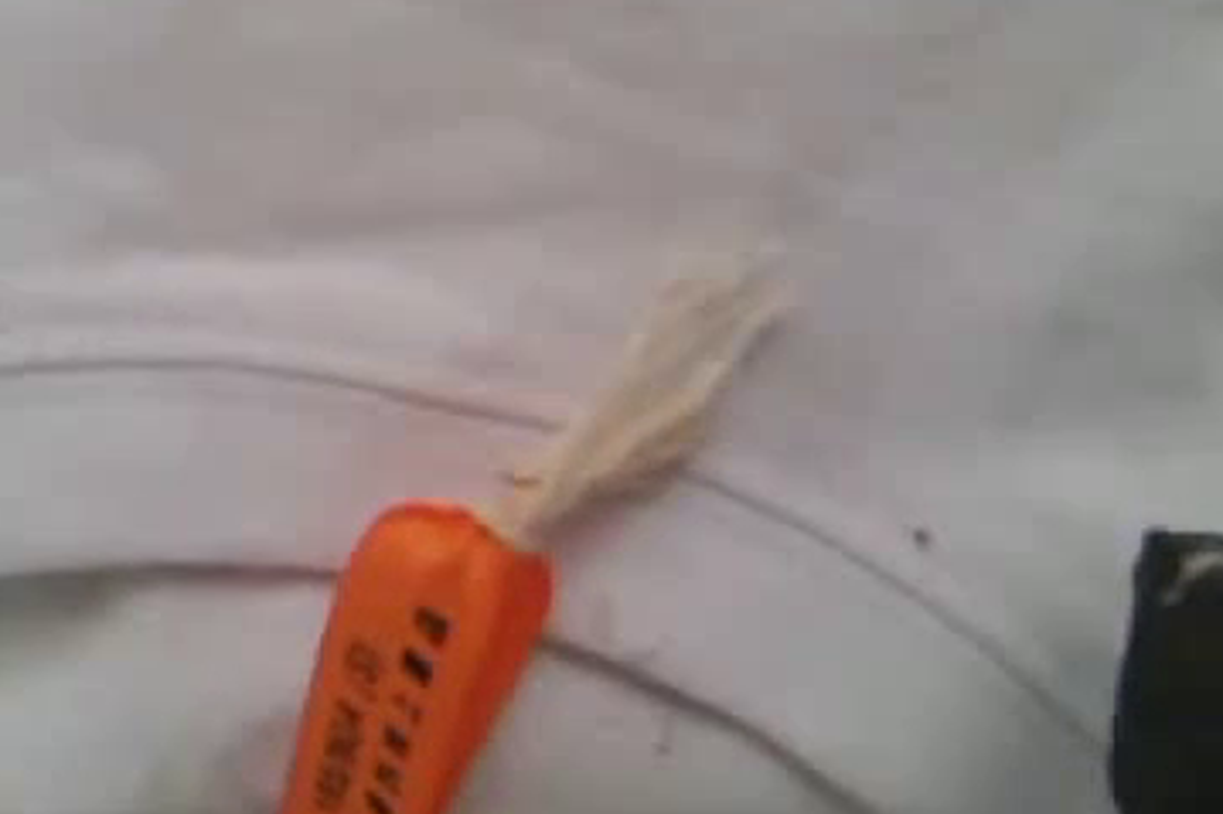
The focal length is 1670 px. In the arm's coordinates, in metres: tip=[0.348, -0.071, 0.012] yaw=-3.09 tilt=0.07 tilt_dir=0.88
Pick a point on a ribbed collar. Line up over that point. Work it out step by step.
Ribbed collar: pixel (56, 434)
Spot straight below the gripper: (485, 503)
Error right in the picture ≈ -0.038 m
Error up in the picture ≈ -0.002 m
Picture right, in the arm's axes = (cos(yaw), sin(yaw)) = (cos(-3.09), sin(-3.09)) = (-0.999, -0.052)
Picture up, in the arm's axes = (-sin(yaw), cos(yaw)) = (0.052, -0.999)
Move = error right × picture right + error up × picture up = -0.038 × (-0.999, -0.052) + (-0.002) × (0.052, -0.999) = (0.038, 0.004) m
New position = tip + move = (0.348, -0.071) + (0.038, 0.004) = (0.386, -0.067) m
Distance to move = √(0.038² + 0.004²) = 0.038 m
Lined up to begin with (within 0.02 m)? 0.038 ≥ 0.02, so no
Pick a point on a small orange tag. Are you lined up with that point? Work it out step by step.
Small orange tag: pixel (410, 693)
Spot straight below the gripper: (485, 503)
Error right in the picture ≈ -0.006 m
Error up in the picture ≈ -0.017 m
Picture right, in the arm's axes = (cos(yaw), sin(yaw)) = (cos(-3.09), sin(-3.09)) = (-0.999, -0.052)
Picture up, in the arm's axes = (-sin(yaw), cos(yaw)) = (0.052, -0.999)
Move = error right × picture right + error up × picture up = -0.006 × (-0.999, -0.052) + (-0.017) × (0.052, -0.999) = (0.005, 0.017) m
New position = tip + move = (0.348, -0.071) + (0.005, 0.017) = (0.353, -0.054) m
Distance to move = √(0.005² + 0.017²) = 0.018 m
Lined up (within 0.02 m)? 0.018 < 0.02, so yes
